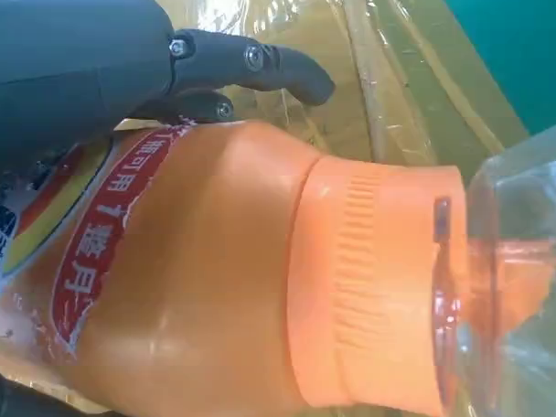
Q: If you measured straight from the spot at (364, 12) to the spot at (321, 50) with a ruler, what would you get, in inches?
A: 1 inch.
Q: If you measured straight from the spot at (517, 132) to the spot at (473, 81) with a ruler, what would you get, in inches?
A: 1 inch.
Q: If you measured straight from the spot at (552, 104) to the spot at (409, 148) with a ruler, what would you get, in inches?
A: 2 inches.
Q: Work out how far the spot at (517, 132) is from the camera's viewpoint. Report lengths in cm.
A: 14 centimeters.
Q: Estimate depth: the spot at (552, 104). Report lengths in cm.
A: 14 centimeters.
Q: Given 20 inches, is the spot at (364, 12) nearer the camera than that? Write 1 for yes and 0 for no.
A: 1
